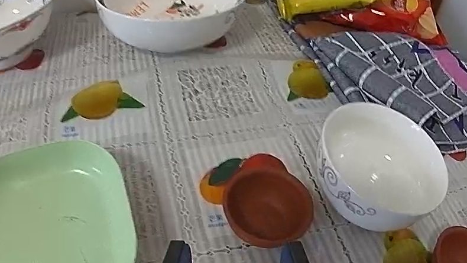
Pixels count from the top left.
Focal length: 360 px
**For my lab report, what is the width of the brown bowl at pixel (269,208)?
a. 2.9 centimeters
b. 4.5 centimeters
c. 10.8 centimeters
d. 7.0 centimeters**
d

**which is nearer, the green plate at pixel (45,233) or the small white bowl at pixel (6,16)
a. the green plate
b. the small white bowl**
a

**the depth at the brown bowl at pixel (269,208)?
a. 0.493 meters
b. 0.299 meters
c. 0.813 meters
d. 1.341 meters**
b

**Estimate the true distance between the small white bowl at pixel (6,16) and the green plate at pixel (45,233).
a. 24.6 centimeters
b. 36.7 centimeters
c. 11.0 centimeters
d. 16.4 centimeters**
b

